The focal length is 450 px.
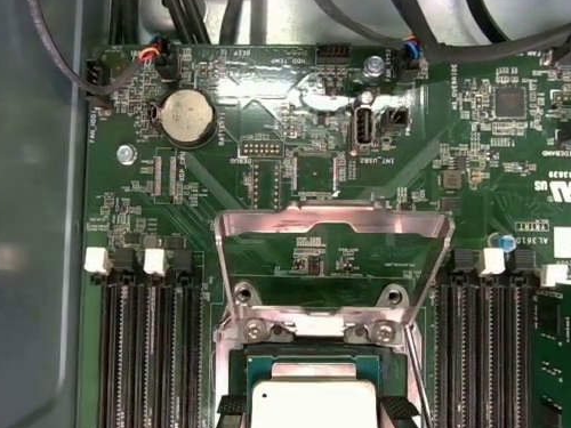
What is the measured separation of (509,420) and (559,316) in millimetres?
45

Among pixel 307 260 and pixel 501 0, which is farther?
pixel 501 0

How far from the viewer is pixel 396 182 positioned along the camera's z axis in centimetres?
17.2

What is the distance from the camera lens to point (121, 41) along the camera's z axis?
0.191 meters

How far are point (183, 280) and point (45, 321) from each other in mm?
48

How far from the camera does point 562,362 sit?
0.144m

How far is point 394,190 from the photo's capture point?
0.171 metres

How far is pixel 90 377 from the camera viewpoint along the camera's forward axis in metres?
0.165

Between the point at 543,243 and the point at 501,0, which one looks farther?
the point at 501,0

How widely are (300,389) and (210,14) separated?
0.515 feet

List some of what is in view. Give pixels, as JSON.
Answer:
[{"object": "cpu cover", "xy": [332, 214]}]

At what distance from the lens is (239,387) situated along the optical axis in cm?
16.0

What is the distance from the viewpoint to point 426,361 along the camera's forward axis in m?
0.166

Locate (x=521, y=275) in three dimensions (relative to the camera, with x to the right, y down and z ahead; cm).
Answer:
(8.0, 2.1, 15.4)

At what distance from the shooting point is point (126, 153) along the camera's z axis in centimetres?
17.3

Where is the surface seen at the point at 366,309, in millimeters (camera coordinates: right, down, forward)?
(29, 35, 164)

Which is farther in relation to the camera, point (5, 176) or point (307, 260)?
point (307, 260)

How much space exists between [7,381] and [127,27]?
0.470 ft
